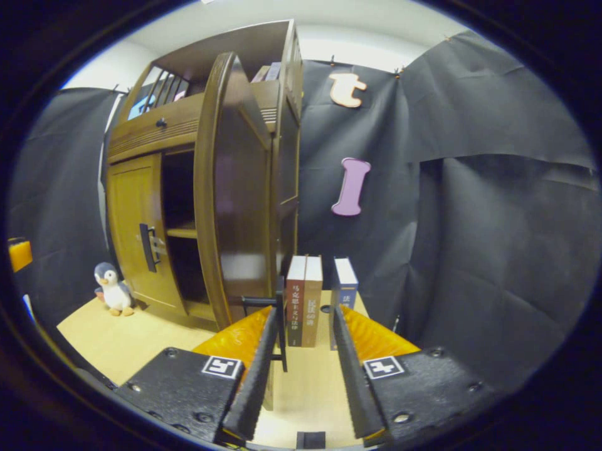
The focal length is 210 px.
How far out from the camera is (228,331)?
9.7cm

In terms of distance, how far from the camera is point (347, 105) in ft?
2.679

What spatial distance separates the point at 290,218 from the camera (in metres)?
0.578

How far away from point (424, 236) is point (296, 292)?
70.7 cm

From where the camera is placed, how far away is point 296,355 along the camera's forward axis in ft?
1.497

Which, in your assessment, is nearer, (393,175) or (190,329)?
(190,329)

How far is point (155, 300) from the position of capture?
0.481 meters

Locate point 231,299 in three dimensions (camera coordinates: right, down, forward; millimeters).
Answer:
(-47, 56, 119)

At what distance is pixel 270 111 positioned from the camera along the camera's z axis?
1.066 ft

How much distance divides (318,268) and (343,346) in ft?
1.332

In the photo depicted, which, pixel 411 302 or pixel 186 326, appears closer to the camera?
pixel 186 326

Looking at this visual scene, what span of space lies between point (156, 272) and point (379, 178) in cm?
102.3

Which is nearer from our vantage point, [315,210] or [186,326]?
[186,326]

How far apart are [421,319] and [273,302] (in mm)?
882

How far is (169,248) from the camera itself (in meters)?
0.435

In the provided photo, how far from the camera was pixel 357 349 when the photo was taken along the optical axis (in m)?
0.081

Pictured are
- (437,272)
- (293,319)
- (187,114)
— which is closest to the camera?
(187,114)

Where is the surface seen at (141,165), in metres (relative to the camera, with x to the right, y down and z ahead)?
(-0.414, -0.179, 0.372)

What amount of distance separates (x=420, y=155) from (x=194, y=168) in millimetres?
962

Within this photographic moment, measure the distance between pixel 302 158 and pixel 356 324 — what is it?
88.2cm

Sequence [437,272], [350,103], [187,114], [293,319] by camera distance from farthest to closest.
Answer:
[350,103]
[437,272]
[293,319]
[187,114]

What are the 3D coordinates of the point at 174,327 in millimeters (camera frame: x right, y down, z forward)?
(-439, 394, 495)

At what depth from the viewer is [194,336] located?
1.578 feet
